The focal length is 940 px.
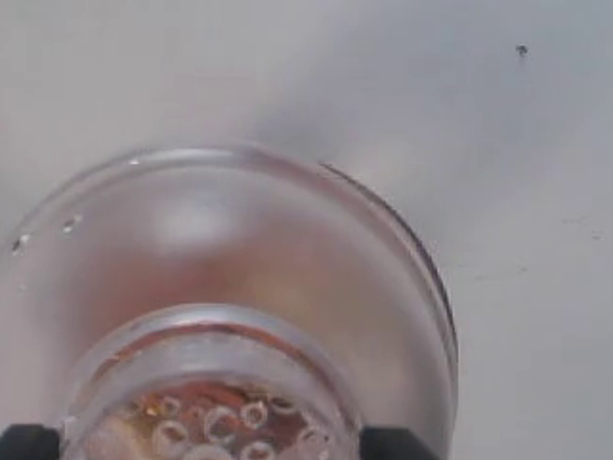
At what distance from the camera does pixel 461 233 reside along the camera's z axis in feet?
1.16

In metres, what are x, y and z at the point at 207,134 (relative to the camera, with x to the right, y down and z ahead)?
(-0.037, -0.035, 0.345)

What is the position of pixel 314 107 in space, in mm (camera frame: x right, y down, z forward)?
(3, -45, 350)

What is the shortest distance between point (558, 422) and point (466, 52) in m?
0.14

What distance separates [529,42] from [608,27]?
0.03 metres

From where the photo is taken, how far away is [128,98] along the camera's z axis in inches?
13.50

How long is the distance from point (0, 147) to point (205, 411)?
24.3 cm

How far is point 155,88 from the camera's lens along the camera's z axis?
344 millimetres

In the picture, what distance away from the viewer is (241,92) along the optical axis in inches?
13.68

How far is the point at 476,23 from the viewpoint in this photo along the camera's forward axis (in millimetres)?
358

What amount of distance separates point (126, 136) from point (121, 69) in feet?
0.08

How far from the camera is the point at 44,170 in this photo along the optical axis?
338 mm

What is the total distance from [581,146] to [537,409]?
97mm

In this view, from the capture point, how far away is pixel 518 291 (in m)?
0.35

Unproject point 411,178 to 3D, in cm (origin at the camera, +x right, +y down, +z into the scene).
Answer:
(3.8, -1.9, 35.2)

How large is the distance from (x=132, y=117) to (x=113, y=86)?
13 millimetres

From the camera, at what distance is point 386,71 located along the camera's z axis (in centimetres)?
35.3

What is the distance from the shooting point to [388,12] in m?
0.35
